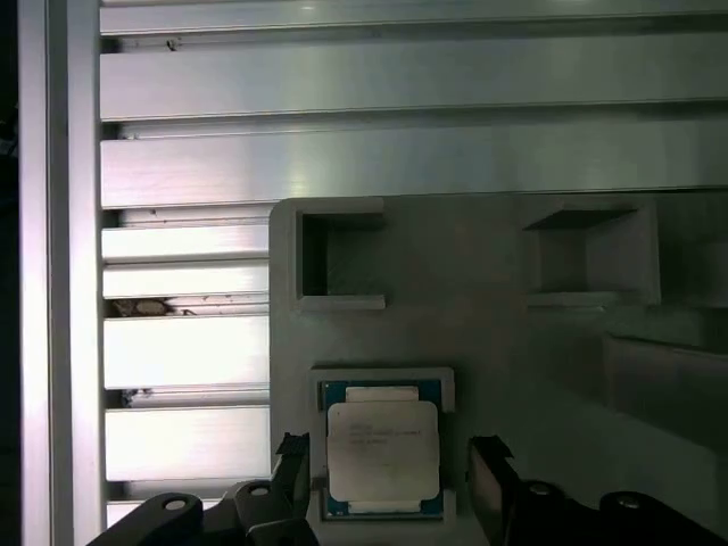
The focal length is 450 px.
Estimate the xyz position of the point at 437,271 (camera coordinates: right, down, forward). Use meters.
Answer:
(0.031, -0.003, 0.190)

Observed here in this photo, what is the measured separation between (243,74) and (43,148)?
0.096 m

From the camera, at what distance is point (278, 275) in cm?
19.2

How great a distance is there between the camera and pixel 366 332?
0.190m

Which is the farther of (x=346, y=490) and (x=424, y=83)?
(x=424, y=83)

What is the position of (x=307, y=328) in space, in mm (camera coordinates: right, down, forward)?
(-24, 21, 190)

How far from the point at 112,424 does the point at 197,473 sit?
0.142 feet

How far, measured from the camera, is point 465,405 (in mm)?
188

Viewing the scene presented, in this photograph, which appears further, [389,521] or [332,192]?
[332,192]

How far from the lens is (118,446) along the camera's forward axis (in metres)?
0.195

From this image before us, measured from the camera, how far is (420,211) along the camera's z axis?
7.55 inches

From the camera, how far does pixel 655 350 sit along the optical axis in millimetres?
159

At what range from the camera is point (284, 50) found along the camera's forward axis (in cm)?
20.0

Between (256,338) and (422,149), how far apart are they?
0.361ft

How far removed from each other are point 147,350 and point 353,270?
0.319 ft

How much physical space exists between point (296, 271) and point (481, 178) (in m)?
0.097

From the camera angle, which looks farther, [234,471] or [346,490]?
[234,471]

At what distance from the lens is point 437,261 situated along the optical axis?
0.190 metres

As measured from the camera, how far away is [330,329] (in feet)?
0.623

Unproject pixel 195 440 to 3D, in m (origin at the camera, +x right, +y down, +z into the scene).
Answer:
(-0.074, 0.071, 0.195)

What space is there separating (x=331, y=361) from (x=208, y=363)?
55 mm
